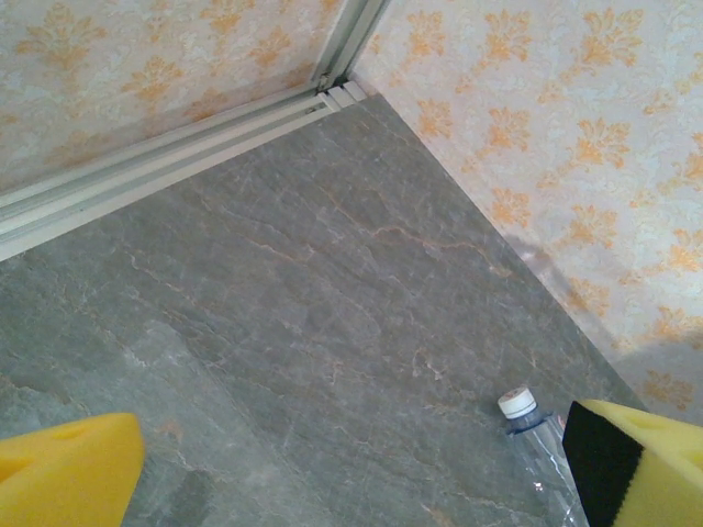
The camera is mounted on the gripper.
**Between the white-capped bottle at <533, 423> and the grey table at <275, 296>, what's the distance?
(A) 19.4 inches
(B) 10.4 inches**
B

**Depth to the white-capped bottle at <533, 423>, please.
(A) 15.6 inches
(B) 7.2 inches**
A

**Can you measure pixel <258, 245> to pixel <448, 448>?
(A) 4.7 inches
(B) 10.2 inches
(C) 6.9 inches**
B

**Check whether pixel <281, 424> lies at a greater depth than pixel <386, 377>.
(A) Yes
(B) No**
B

**What depth does the camera see pixel <258, 245> at?
(A) 15.8 inches
(B) 7.8 inches**
A

**Need depth of the grey table at <275, 296> from the camera.
(A) 8.1 inches
(B) 15.2 inches
(C) 54.0 inches
(D) 28.7 inches**
B

**Work out how far pixel <448, 448> is from the camera's viewpoint.
(A) 8.9 inches
(B) 15.7 inches**
B

